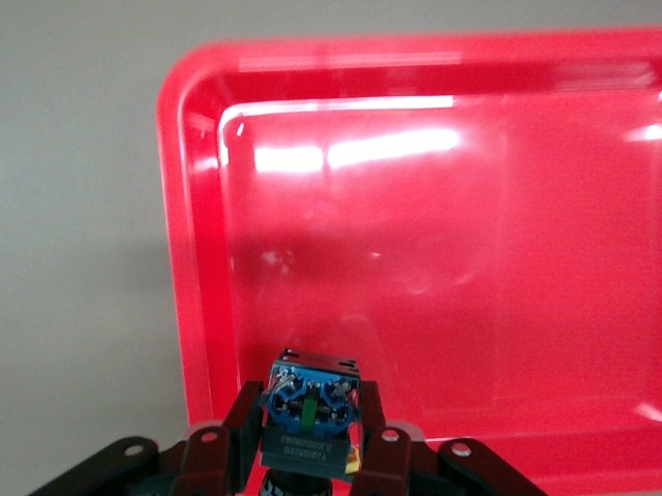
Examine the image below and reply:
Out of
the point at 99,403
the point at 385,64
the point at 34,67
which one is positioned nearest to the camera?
the point at 385,64

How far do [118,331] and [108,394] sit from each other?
4.1cm

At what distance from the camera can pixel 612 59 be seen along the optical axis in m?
0.202

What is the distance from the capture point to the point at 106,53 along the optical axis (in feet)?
0.724

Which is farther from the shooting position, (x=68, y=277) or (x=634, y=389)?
(x=634, y=389)

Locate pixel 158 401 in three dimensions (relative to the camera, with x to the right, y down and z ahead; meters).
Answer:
(-0.109, 0.093, 0.248)

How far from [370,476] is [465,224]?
178 millimetres

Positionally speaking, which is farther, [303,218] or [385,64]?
[303,218]

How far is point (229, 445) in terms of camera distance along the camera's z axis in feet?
0.373

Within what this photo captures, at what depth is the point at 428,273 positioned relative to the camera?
24.3 centimetres

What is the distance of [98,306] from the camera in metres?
0.239

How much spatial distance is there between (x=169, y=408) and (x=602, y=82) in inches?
12.65

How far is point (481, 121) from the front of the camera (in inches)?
9.13

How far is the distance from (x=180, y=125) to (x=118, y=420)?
0.607 ft

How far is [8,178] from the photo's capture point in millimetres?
227

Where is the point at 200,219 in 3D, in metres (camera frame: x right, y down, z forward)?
(-0.071, -0.017, 0.212)

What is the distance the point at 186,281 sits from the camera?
210 millimetres
